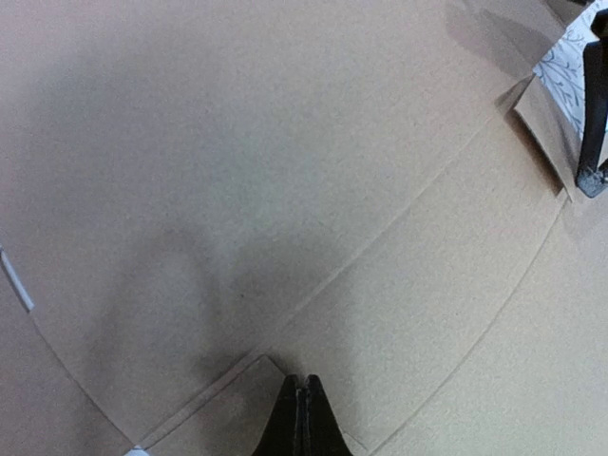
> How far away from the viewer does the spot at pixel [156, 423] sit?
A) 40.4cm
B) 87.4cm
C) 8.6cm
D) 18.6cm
C
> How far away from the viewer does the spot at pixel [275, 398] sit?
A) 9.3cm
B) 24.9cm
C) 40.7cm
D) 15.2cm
A
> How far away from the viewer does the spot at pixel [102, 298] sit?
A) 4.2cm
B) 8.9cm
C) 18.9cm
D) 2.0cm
B
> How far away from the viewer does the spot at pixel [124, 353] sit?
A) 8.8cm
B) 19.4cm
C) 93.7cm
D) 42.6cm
A
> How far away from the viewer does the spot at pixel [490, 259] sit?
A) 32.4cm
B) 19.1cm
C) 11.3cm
C
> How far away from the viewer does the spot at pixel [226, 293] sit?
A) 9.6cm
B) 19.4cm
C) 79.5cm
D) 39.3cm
A
